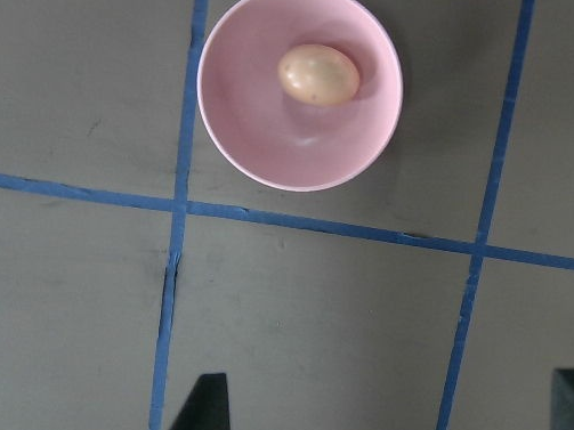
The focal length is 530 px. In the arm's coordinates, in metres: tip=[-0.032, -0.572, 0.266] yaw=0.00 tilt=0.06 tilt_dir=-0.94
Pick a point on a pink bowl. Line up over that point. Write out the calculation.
Pink bowl: at (297, 146)
Where the gripper would land: (348, 215)
Offset right in the image ~ -0.039 m
Offset up in the image ~ 0.056 m
Image right, in the arm's axes = (cos(yaw), sin(yaw)) = (cos(0.00), sin(0.00)) = (1.000, 0.000)
Image up, in the arm's axes = (-sin(yaw), cos(yaw)) = (0.000, 1.000)
Move = offset right * image right + offset up * image up = -0.039 * (1.000, 0.000) + 0.056 * (0.000, 1.000) = (-0.039, 0.056) m
Goal = tip + move = (-0.032, -0.572) + (-0.039, 0.056) = (-0.071, -0.516) m
Length of the move = sqrt((-0.039)**2 + 0.056**2) = 0.068 m
Lined up before the move (within 0.02 m)? 0.068 >= 0.02, so no
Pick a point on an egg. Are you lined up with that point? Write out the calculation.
Egg: at (316, 74)
Where the gripper would land: (348, 215)
Offset right in the image ~ -0.023 m
Offset up in the image ~ 0.107 m
Image right, in the arm's axes = (cos(yaw), sin(yaw)) = (cos(0.00), sin(0.00)) = (1.000, 0.000)
Image up, in the arm's axes = (-sin(yaw), cos(yaw)) = (0.000, 1.000)
Move = offset right * image right + offset up * image up = -0.023 * (1.000, 0.000) + 0.107 * (0.000, 1.000) = (-0.023, 0.107) m
Goal = tip + move = (-0.032, -0.572) + (-0.023, 0.107) = (-0.055, -0.465) m
Length of the move = sqrt((-0.023)**2 + 0.107**2) = 0.109 m
Lined up (within 0.02 m)? 0.109 >= 0.02, so no
